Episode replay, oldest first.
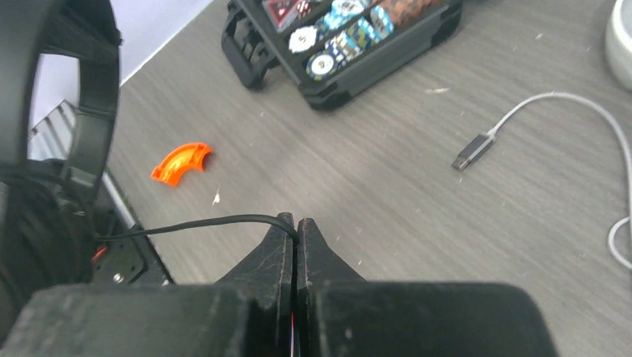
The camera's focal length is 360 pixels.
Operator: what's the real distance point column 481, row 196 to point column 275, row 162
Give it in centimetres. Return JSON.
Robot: {"answer_cm": 23.3}
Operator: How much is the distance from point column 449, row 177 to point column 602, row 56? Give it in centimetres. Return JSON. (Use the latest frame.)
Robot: {"answer_cm": 20.0}
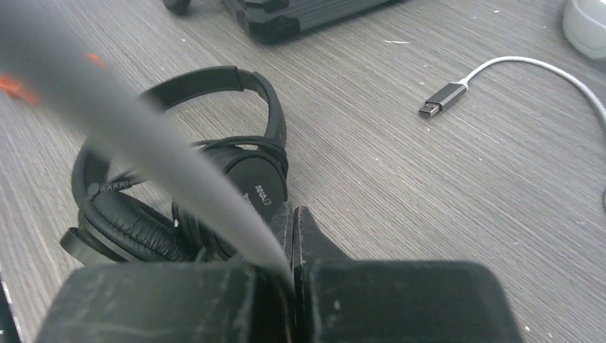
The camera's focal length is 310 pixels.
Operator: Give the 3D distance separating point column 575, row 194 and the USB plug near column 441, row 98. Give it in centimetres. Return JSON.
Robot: {"answer_cm": 11.5}
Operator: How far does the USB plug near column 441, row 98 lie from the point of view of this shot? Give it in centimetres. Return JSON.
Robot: {"answer_cm": 25.2}
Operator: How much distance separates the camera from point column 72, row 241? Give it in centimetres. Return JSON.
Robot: {"answer_cm": 14.6}
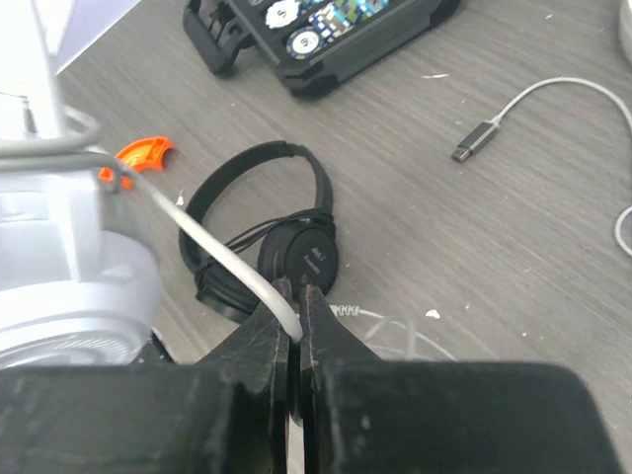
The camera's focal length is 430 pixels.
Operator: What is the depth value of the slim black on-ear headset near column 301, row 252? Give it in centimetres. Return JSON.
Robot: {"answer_cm": 33.9}
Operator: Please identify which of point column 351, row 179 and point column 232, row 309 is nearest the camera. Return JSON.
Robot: {"answer": "point column 232, row 309"}
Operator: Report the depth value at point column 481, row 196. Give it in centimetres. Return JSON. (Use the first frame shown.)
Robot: {"answer_cm": 35.6}
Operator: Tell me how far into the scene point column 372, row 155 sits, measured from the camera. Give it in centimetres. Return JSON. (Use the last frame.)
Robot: {"answer_cm": 41.7}
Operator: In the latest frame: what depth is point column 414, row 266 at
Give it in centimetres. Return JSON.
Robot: {"answer_cm": 36.6}
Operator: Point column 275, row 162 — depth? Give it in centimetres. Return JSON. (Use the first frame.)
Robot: {"answer_cm": 44.6}
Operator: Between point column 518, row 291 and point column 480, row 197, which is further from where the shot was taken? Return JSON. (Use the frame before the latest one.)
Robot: {"answer": "point column 480, row 197"}
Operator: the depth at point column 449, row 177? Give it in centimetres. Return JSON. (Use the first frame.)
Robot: {"answer_cm": 37.3}
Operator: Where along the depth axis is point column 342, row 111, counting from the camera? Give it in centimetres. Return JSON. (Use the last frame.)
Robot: {"answer_cm": 44.5}
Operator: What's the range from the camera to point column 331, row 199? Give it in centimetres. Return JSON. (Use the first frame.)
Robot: {"answer_cm": 40.3}
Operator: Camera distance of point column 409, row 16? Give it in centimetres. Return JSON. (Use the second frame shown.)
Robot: {"answer_cm": 33.1}
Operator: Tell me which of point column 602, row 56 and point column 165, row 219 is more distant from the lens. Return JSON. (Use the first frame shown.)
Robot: {"answer": "point column 165, row 219"}
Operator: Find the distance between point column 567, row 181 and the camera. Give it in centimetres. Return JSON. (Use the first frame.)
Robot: {"answer_cm": 33.8}
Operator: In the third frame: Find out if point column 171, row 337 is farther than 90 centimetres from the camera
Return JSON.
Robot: {"answer": false}
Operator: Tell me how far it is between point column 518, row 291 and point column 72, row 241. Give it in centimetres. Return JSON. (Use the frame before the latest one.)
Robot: {"answer_cm": 24.6}
